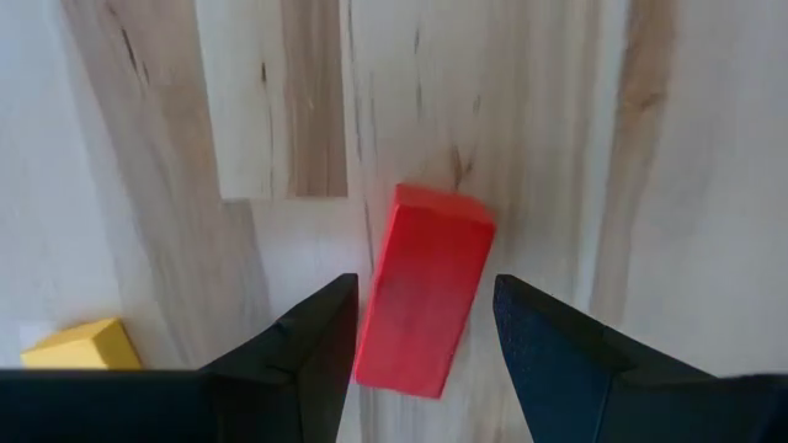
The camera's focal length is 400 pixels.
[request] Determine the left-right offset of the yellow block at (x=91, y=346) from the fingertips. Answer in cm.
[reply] 11.8 centimetres left.
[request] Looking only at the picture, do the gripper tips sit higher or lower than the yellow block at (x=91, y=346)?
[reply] Higher.
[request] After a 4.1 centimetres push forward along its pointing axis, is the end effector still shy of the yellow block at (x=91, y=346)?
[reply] Nope.
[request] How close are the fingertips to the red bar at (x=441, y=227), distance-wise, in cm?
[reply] ~1.9 centimetres.
